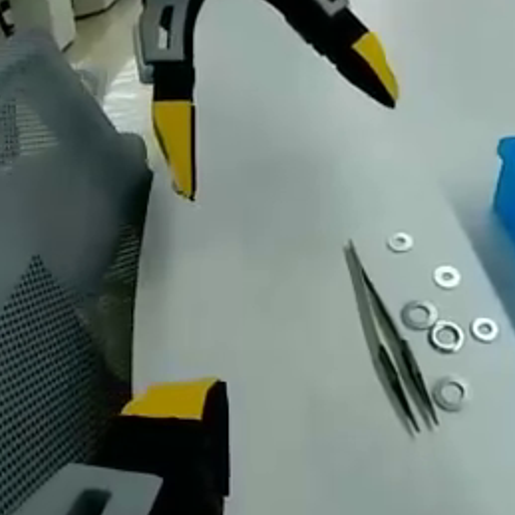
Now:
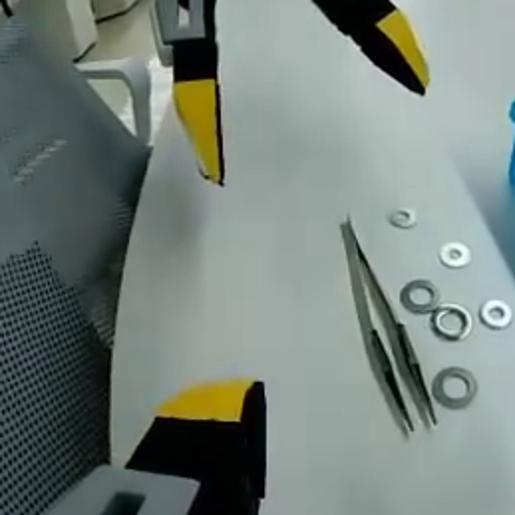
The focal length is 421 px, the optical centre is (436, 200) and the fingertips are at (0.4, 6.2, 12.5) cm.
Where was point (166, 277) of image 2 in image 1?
[174, 295]
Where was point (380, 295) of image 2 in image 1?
[384, 314]
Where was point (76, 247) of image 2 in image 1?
[80, 264]
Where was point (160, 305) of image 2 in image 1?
[171, 322]
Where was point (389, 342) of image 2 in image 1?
[394, 356]
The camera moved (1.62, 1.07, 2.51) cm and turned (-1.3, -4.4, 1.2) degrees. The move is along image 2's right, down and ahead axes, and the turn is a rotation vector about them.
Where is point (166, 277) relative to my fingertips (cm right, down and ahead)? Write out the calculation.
In image 1: (174, 295)
Lens distortion: too large to triangulate
Depth ~ 19.3 cm
Right of the camera ~ -14.8 cm
Down from the camera ~ 4.2 cm
Offset = (right, down, depth) - fingertips = (-14.8, 4.2, 19.3) - (0.4, 6.2, 12.5) = (-15.2, -2.0, 6.8) cm
Would the fingertips close on that exact spot? no
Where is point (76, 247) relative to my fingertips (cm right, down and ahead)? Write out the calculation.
In image 1: (80, 264)
Lens distortion: too large to triangulate
Depth ~ 18.7 cm
Right of the camera ~ -22.2 cm
Down from the camera ~ 2.9 cm
Offset = (right, down, depth) - fingertips = (-22.2, 2.9, 18.7) - (0.4, 6.2, 12.5) = (-22.6, -3.3, 6.2) cm
Would the fingertips close on that exact spot? no
